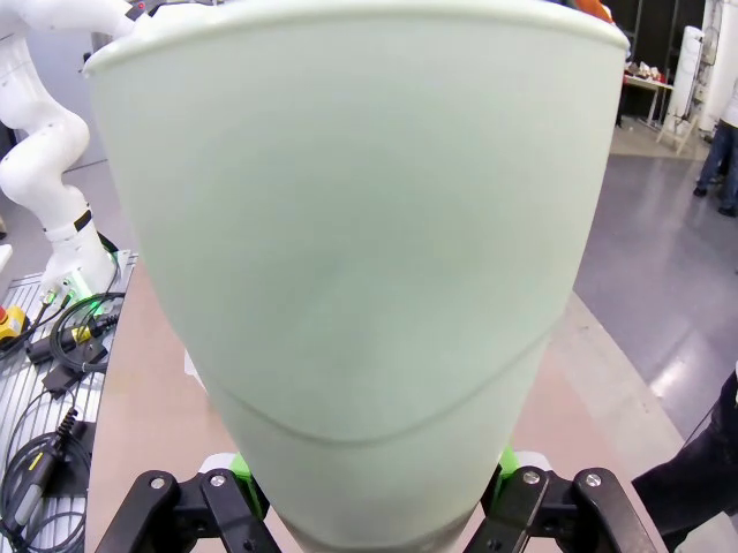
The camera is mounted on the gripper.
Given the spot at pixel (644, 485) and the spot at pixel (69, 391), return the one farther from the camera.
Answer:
The spot at pixel (644, 485).
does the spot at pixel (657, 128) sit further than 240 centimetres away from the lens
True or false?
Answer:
True.
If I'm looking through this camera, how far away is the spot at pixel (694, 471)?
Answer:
59.1 centimetres.
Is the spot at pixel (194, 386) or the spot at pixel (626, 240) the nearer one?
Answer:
The spot at pixel (194, 386).
